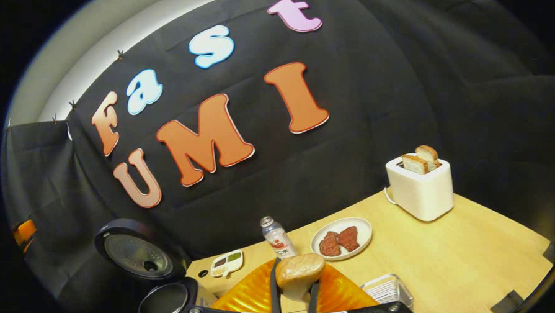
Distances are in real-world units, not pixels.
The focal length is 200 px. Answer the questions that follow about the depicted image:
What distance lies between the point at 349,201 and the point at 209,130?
67.9 centimetres

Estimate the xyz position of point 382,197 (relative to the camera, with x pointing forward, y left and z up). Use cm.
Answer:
(67.5, -40.5, -17.4)

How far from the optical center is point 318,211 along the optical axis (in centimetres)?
80.8

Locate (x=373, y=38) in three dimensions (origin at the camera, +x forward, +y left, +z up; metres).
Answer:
(0.684, -0.426, 0.635)

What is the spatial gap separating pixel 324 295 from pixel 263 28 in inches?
37.59

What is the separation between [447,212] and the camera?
0.383m

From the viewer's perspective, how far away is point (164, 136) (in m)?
0.754

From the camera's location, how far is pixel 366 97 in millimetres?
731

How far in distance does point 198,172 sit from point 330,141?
1.835 feet

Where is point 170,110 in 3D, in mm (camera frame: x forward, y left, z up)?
(745, 460, 229)

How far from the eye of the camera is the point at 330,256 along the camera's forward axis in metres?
0.475

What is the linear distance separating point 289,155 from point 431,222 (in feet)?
1.877

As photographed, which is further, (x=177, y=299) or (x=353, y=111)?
(x=353, y=111)

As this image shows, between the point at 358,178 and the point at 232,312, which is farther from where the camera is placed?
the point at 358,178

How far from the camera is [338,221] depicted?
61.6cm

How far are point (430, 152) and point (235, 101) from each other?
0.691 metres

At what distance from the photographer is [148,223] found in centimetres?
84.9

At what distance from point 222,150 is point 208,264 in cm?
58.5

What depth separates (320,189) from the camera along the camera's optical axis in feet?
2.606

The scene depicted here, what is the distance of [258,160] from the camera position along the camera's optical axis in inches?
30.55

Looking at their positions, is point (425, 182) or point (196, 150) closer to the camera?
point (425, 182)

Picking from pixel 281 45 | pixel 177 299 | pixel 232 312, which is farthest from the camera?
pixel 281 45

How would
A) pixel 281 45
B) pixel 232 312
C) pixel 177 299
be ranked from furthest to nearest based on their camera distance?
pixel 281 45, pixel 177 299, pixel 232 312
